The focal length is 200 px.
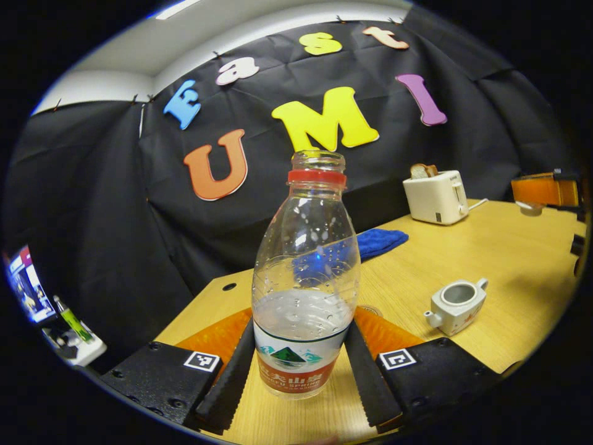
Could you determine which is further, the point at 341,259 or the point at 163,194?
the point at 163,194

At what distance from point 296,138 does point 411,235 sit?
51.2 cm

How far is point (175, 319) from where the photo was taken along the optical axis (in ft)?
1.315

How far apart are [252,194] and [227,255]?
28.9 centimetres

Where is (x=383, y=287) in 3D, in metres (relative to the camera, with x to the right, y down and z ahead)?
(0.152, 0.128, 0.306)

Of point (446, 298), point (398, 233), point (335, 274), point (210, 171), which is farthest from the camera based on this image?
point (210, 171)

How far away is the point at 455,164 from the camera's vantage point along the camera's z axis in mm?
568

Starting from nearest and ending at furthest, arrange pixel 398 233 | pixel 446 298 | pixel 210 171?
pixel 446 298 → pixel 398 233 → pixel 210 171

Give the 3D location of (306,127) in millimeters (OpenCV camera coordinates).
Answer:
(33, -381, 619)

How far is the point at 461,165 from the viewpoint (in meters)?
0.557

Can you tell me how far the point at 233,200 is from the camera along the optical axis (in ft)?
2.273

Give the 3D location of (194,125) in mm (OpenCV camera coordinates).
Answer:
(-463, -499, 702)

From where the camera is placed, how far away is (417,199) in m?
0.528

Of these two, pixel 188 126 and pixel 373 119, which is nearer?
pixel 373 119

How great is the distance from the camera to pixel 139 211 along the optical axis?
64.9cm

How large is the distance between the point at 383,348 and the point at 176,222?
0.858 metres

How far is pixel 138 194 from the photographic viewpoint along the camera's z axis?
25.99 inches

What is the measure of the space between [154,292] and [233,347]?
2.549 feet

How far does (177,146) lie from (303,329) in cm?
94.1

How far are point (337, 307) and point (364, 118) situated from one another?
0.730 metres

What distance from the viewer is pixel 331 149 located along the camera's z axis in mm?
620

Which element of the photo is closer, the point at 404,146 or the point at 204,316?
the point at 204,316

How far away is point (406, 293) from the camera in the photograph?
0.848ft
